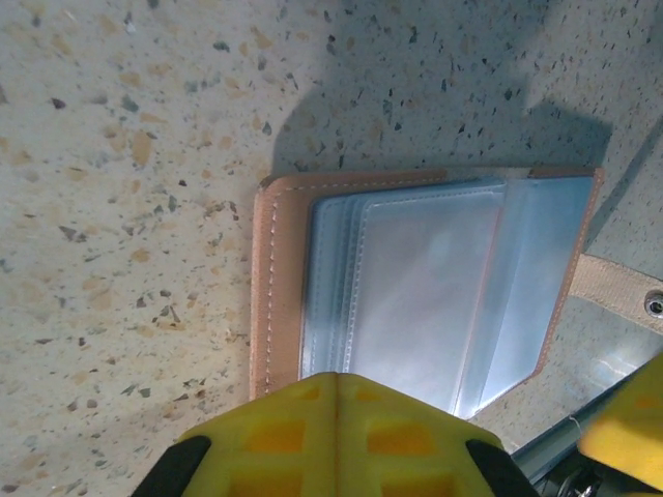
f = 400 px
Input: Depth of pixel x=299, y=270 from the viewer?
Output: 90 mm
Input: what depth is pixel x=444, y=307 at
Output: 122 mm
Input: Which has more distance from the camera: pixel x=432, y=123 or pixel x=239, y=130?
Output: Pixel x=432, y=123
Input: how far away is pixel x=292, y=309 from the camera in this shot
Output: 93 mm
